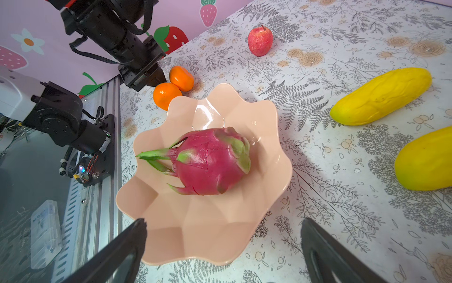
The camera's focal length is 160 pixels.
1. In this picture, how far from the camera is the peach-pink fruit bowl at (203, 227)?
20.8 centimetres.
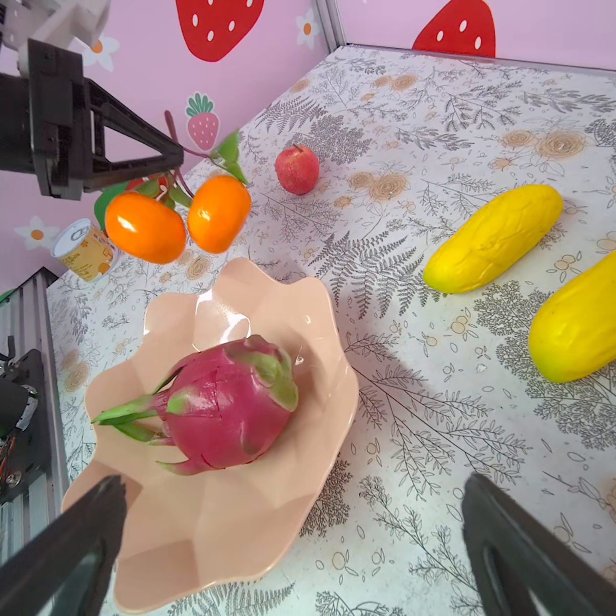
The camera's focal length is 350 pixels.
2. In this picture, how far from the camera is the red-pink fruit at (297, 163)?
43.4 centimetres.
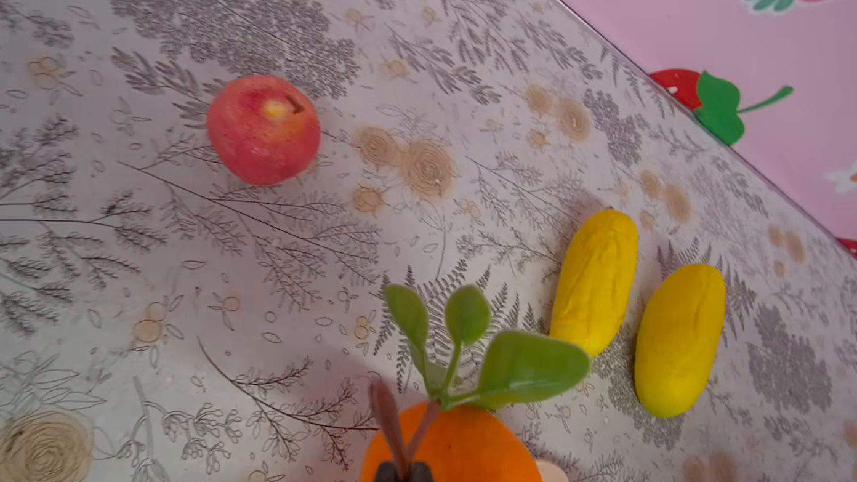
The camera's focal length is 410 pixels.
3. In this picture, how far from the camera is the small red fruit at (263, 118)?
21.5 centimetres.
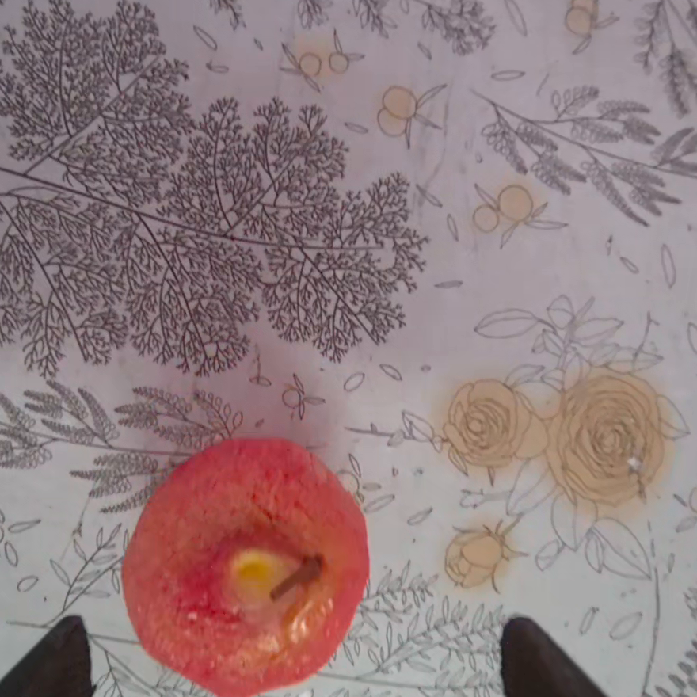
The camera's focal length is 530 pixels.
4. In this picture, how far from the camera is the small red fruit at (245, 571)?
11.5 centimetres.
